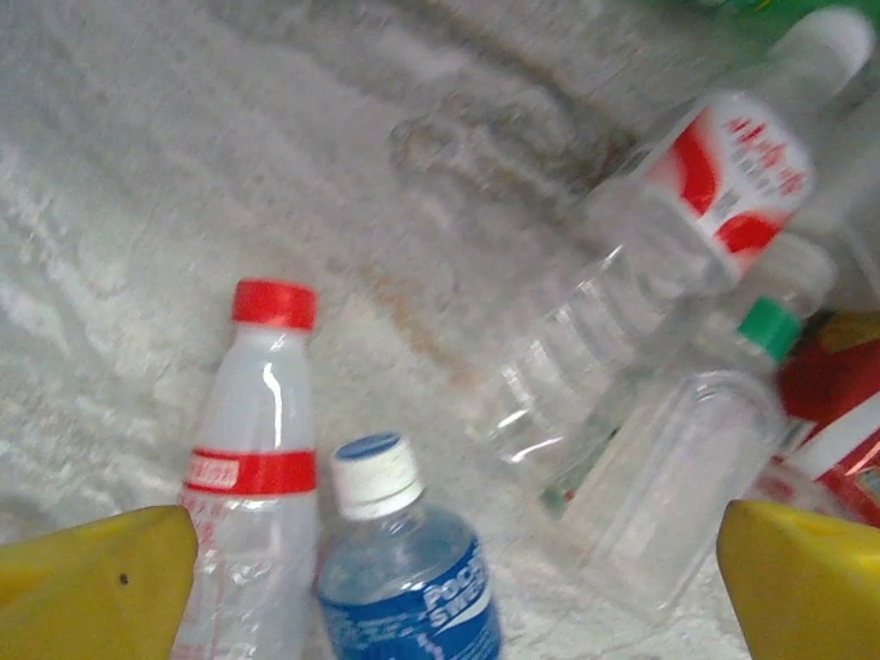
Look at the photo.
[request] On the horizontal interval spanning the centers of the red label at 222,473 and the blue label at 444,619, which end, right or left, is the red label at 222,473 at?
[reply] left
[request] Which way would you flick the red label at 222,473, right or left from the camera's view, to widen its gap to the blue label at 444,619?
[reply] left
